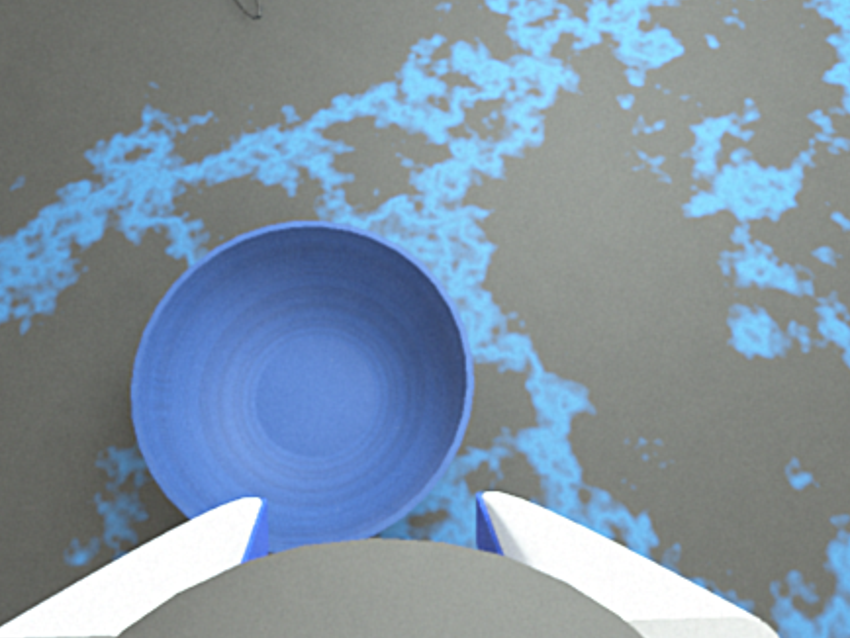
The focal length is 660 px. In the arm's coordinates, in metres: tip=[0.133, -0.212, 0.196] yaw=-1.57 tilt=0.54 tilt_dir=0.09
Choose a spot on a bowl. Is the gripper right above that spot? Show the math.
Bowl: pixel (304, 382)
Where the gripper would land: (394, 543)
Offset right in the image: about -0.045 m
Offset up in the image: about 0.082 m
Image right, in the arm's axes = (cos(yaw), sin(yaw)) = (cos(-1.57), sin(-1.57)) = (0.001, -1.000)
Image up, in the arm's axes = (-sin(yaw), cos(yaw)) = (1.000, 0.001)
Move = offset right * image right + offset up * image up = -0.045 * (0.001, -1.000) + 0.082 * (1.000, 0.001) = (0.082, 0.045) m
Target = tip + move = (0.133, -0.212) + (0.082, 0.045) = (0.215, -0.167) m
Length of the move = sqrt(0.082^2 + 0.045^2) = 0.094 m
Lined up (within 0.02 m)? 0.094 >= 0.02, so no
